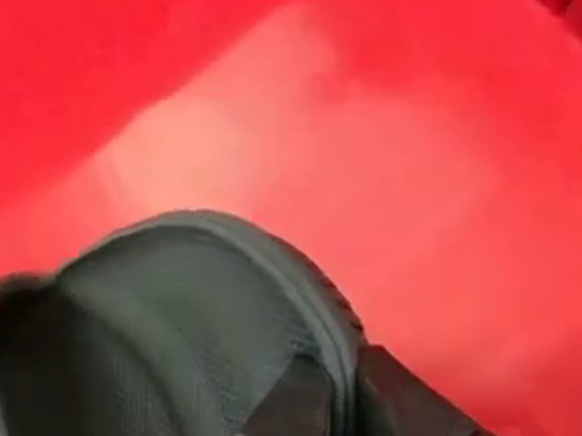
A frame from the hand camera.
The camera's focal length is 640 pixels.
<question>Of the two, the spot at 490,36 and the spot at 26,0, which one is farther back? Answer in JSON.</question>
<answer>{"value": "spot at 26,0"}</answer>
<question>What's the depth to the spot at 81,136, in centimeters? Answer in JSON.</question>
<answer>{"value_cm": 29.6}</answer>
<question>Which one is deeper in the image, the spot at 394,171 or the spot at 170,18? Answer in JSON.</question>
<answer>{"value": "spot at 170,18"}</answer>
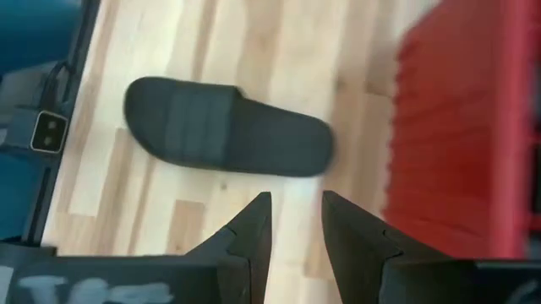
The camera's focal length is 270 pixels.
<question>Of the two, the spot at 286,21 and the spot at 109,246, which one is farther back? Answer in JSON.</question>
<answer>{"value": "spot at 286,21"}</answer>
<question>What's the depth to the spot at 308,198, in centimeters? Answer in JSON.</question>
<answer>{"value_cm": 36.5}</answer>
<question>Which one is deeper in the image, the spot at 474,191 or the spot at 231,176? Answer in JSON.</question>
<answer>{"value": "spot at 231,176"}</answer>
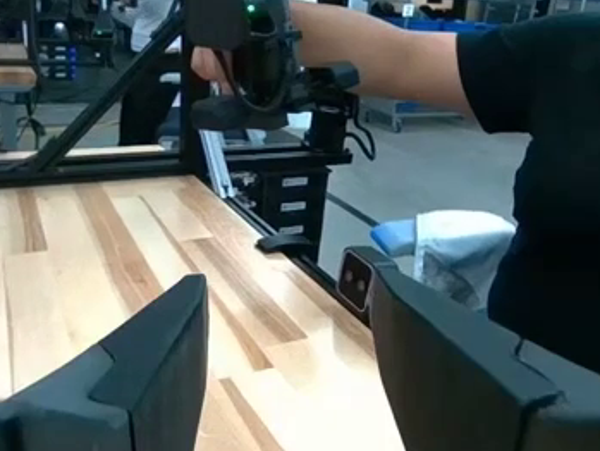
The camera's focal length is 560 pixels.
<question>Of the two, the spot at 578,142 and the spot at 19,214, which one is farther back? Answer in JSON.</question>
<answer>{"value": "spot at 19,214"}</answer>
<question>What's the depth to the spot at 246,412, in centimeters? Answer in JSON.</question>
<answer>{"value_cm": 36.8}</answer>
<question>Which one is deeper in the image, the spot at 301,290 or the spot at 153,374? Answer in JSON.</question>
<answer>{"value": "spot at 301,290"}</answer>
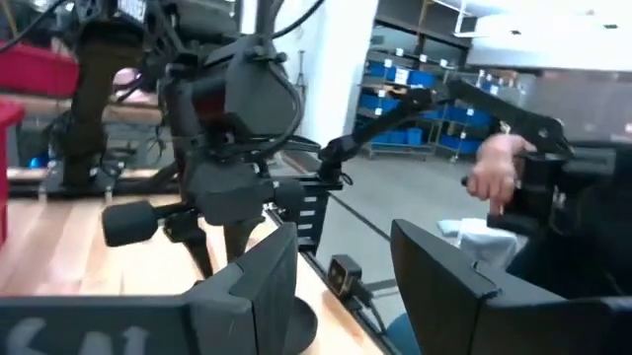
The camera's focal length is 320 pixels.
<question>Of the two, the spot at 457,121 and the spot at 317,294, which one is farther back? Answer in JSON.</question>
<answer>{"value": "spot at 457,121"}</answer>
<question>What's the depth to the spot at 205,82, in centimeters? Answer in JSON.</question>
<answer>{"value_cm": 26.6}</answer>
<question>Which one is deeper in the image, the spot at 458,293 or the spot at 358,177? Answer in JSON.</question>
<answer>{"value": "spot at 358,177"}</answer>
